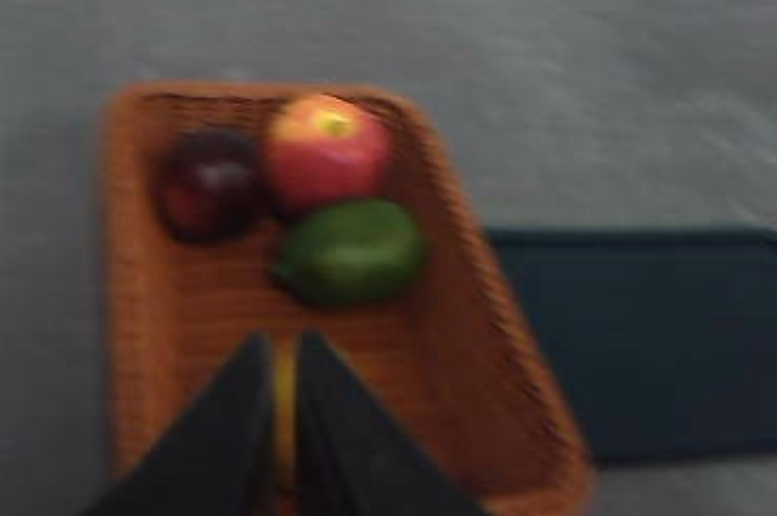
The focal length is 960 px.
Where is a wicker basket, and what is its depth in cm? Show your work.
Position in the image: (445, 352)
Edges: (111, 307), (517, 307)
Size in the image = 517 - 111 = 406 px
Physical size ≈ 19.9 cm
Depth = focal length * physical size / size in the image = 960 * 19.9 / 406 = 47.1 cm
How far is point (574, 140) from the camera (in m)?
0.710
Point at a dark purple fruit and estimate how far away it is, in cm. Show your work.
Position in the image: (210, 193)
Edges: (200, 129), (216, 240)
Size in the image = sqrt((216 - 200)^2 + (240 - 129)^2) = 112 px
Physical size ≈ 6.1 cm
Depth = focal length * physical size / size in the image = 960 * 6.1 / 112 = 52.3 cm
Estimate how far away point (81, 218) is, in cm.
55.2
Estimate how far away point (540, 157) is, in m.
0.685
